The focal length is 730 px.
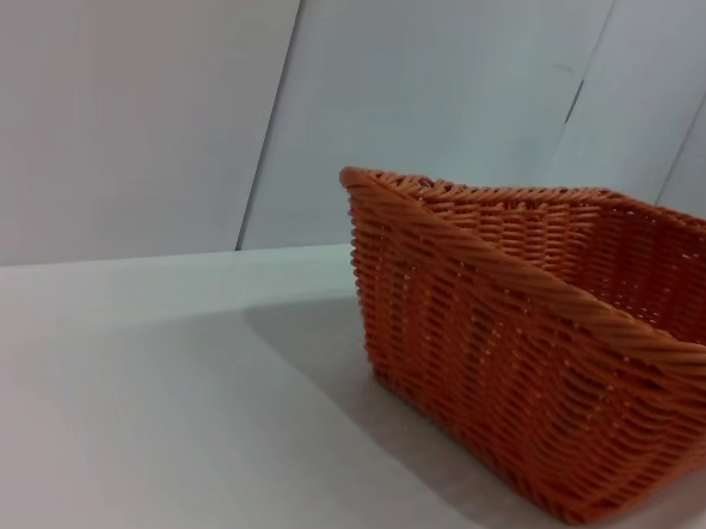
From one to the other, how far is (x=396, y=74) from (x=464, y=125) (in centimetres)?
10.3

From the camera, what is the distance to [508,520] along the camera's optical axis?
0.286 metres

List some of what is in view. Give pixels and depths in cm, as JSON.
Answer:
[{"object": "basket", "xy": [540, 333], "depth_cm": 26.3}, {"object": "desk", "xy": [147, 405], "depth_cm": 28.7}]

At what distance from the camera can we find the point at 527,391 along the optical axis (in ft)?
0.913

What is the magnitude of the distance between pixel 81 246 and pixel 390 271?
0.563 feet

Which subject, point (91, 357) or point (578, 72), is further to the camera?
point (578, 72)

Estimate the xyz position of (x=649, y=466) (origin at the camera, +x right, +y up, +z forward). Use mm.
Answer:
(106, -73, 264)

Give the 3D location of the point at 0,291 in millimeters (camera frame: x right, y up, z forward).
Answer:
(-161, -13, 336)

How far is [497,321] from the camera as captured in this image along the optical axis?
27.9cm

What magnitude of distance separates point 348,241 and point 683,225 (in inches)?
9.25

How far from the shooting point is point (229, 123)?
417mm

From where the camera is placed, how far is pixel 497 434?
0.301 metres

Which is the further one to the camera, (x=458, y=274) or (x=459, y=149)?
(x=459, y=149)

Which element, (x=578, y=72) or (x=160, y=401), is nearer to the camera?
(x=160, y=401)

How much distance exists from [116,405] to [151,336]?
0.062 meters

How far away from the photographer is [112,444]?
259 millimetres

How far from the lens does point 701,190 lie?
104.9 cm

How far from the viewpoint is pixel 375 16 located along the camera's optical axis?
0.451 metres
